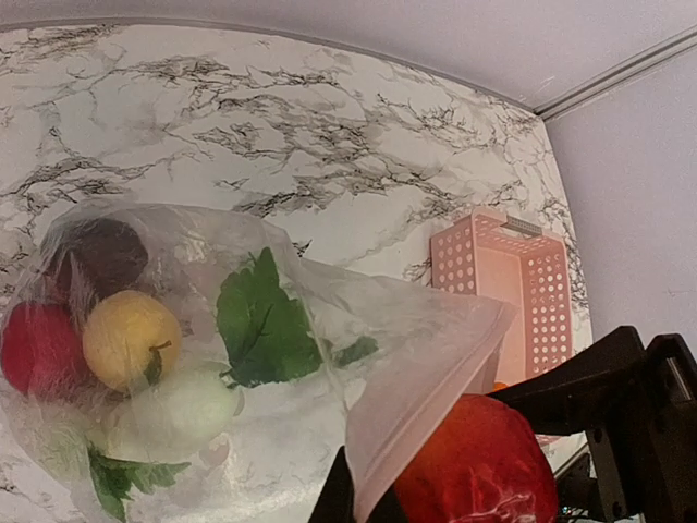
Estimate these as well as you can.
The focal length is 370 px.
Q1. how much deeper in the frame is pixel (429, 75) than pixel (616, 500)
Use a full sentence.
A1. Pixel (429, 75) sits deeper in the scene than pixel (616, 500), by 417 mm.

